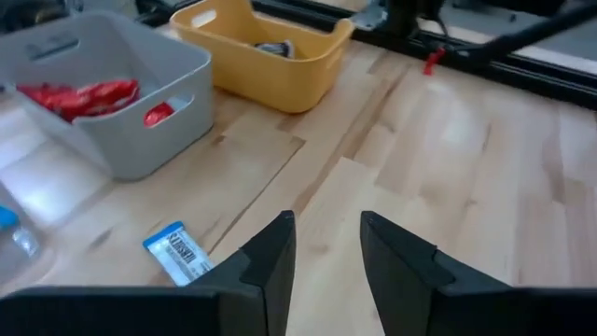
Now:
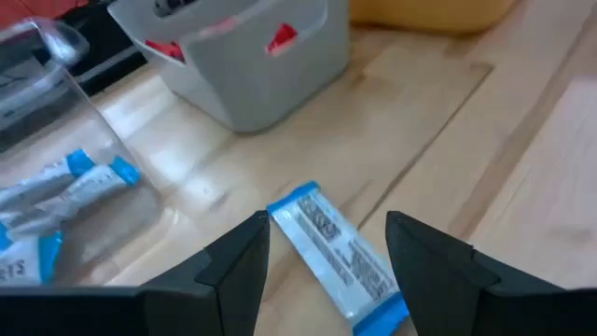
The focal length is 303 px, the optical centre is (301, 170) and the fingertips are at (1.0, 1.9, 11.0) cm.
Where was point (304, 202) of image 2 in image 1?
[172, 237]
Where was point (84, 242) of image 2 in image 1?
out of view
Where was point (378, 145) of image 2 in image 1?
[227, 193]
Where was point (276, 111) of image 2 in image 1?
[152, 163]
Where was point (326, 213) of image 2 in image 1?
[187, 244]
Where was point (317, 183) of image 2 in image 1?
[182, 222]
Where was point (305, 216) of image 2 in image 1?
[172, 247]
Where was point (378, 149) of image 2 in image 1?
[226, 197]
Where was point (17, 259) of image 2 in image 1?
out of view
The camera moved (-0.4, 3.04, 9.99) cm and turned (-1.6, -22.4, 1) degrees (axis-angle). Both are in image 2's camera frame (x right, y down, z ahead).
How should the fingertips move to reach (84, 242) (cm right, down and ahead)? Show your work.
Same point in image 1: out of view, so can't triangulate
Estimated depth ≈ 19.8 cm
Right of the camera ≈ -14.4 cm
Down from the camera ≈ 4.7 cm
Offset = (right, down, depth) − fingertips = (-14.4, 4.7, 19.8) − (1.0, 1.9, 11.0) = (-15.4, 2.8, 8.8) cm
If I closed now, would that point be between the fingertips? no
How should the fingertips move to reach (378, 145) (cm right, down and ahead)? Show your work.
Same point in image 1: (227, 193)
Lens distortion: small
Without the rotation = (227, 193) rotated by (1.6, 22.4, -1) degrees = (348, 184)
Disparity in y = 184 − 145 = 39 px
Pixels from centre = 184 − 170 = 14 px
Depth = (focal length × move down − pixels from centre × move ahead) / disparity = (303 × 3.04 − 14 × 9.99) / 39 = (921.12 − 139.86) / 39 = 781.26 / 39 = 20.0 cm
Right of the camera = (x − centre x) × depth / focal length = (378 − 301) × 20.0 / 303 = 5.1 cm
Down from the camera = (y − centre y) × depth / focal length = (145 − 170) × 20.0 / 303 = -1.7 cm
Offset = (right, down, depth) − fingertips = (5.1, -1.7, 20.0) − (1.0, 1.9, 11.0) = (4.1, -3.6, 9.0) cm
If I closed now, would that point be between the fingertips? no
